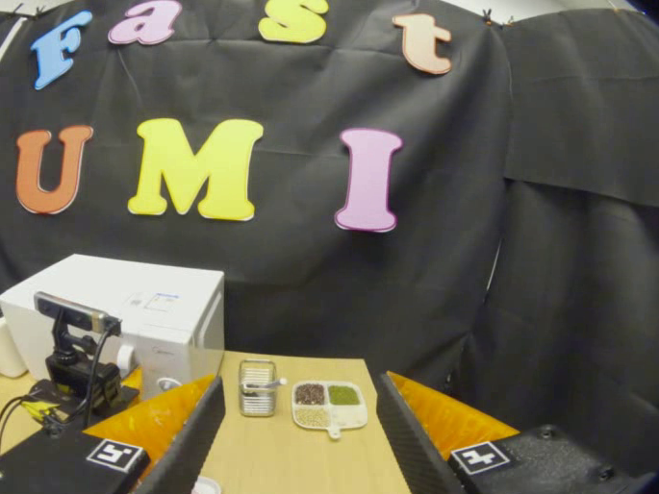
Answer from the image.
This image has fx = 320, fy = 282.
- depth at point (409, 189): 793 mm
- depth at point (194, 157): 723 mm
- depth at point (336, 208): 788 mm
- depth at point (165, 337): 379 mm
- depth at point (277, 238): 787 mm
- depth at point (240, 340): 826 mm
